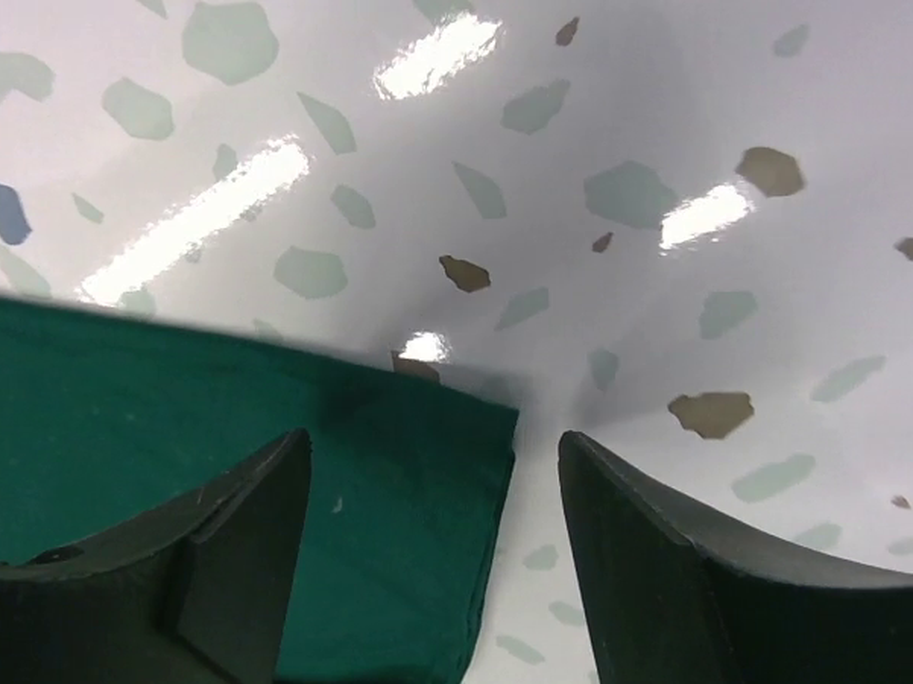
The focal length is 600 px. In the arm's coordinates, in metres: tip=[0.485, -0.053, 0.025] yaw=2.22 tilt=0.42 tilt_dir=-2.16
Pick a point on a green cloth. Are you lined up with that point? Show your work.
Green cloth: at (81, 418)
Where the gripper would land: (440, 421)
Error right in the picture: about -0.109 m
Error up in the picture: about -0.009 m
Picture right, in the arm's axes = (cos(yaw), sin(yaw)) = (cos(2.22), sin(2.22)) = (-0.605, 0.797)
Picture up, in the arm's axes = (-sin(yaw), cos(yaw)) = (-0.797, -0.605)
Move = error right * picture right + error up * picture up = -0.109 * (-0.605, 0.797) + (-0.009) * (-0.797, -0.605) = (0.073, -0.081) m
Goal = tip + move = (0.485, -0.053) + (0.073, -0.081) = (0.558, -0.134) m
Length of the move = sqrt(0.073^2 + (-0.081)^2) = 0.109 m
Lined up (within 0.02 m)? 0.109 >= 0.02, so no
